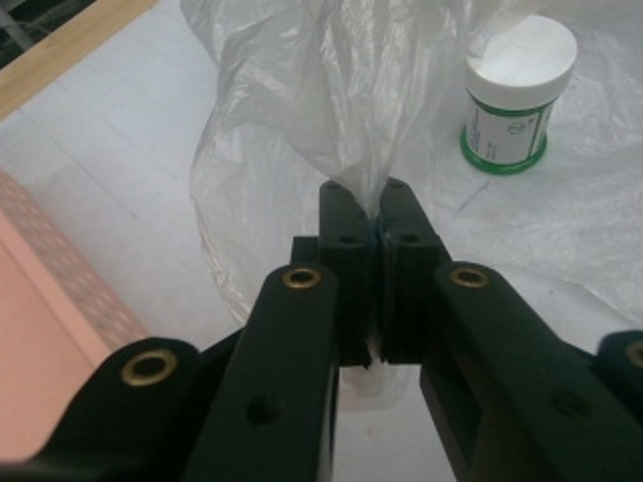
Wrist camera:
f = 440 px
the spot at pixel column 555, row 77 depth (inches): 6.0
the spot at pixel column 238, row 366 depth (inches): 2.3
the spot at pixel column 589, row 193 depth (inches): 7.3
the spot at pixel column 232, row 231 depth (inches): 7.2
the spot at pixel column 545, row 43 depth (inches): 6.3
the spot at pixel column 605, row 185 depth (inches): 7.3
